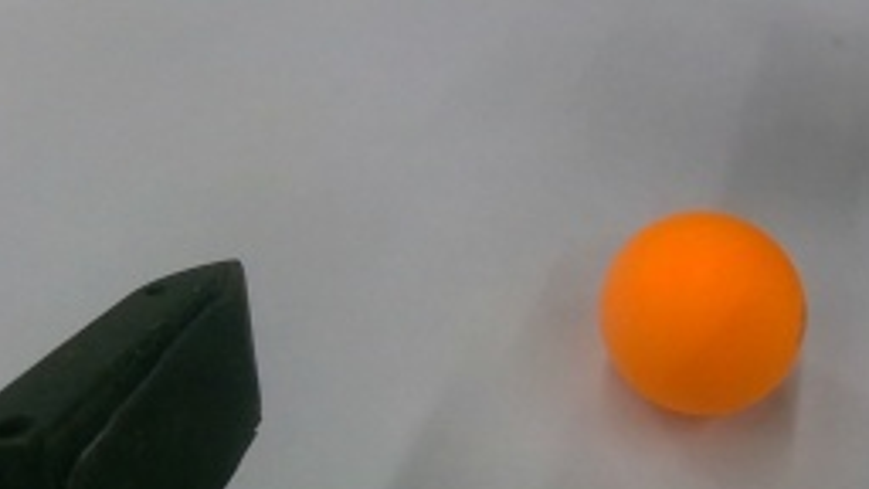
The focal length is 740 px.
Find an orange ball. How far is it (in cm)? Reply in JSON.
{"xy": [704, 303], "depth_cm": 13.3}
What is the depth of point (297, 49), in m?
0.250
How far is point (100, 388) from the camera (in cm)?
6.3
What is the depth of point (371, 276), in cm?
17.8
